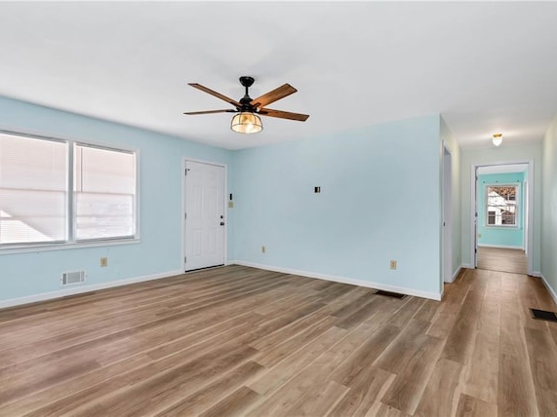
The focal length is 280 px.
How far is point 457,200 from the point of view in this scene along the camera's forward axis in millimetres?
5531

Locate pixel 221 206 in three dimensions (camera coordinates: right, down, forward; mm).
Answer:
(-1219, -52, 6068)

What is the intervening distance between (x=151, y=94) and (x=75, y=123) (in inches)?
61.4

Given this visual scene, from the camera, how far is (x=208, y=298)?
382 centimetres

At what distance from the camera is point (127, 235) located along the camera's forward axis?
14.9 ft

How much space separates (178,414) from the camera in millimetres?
1655

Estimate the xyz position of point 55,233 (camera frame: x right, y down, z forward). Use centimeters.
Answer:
(-301, 34, 379)

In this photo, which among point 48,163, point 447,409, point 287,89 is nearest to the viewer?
point 447,409

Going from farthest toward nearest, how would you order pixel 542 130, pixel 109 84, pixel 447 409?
1. pixel 542 130
2. pixel 109 84
3. pixel 447 409

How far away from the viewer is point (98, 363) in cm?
220

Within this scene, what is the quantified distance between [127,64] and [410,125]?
3.56 m

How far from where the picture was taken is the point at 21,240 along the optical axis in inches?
138

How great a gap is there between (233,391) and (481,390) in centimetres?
166

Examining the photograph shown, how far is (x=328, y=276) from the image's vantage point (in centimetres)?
483

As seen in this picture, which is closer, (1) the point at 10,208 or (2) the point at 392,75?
(2) the point at 392,75

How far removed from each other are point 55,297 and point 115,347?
1974mm

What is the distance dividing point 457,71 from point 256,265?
459 cm

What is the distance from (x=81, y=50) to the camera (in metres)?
2.32

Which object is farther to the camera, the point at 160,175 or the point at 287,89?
the point at 160,175

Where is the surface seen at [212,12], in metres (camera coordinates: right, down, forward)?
(-0.44, -1.30, 1.87)

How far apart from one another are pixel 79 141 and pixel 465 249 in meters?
7.39

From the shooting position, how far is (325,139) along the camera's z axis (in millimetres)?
4915

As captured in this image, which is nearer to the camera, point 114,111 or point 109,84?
point 109,84
